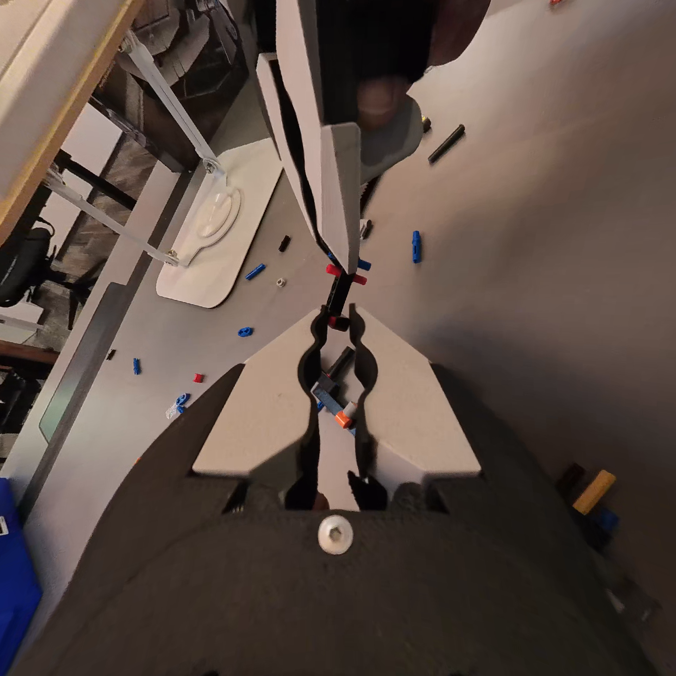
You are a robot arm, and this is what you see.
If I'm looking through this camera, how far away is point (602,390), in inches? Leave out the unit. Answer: 5.1
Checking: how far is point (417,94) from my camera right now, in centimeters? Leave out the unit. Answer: 25.0
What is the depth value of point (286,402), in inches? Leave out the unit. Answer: 3.2
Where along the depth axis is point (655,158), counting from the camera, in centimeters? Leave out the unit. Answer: 14.7
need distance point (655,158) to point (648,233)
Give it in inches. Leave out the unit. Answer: 1.8
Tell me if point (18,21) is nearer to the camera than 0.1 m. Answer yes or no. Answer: no
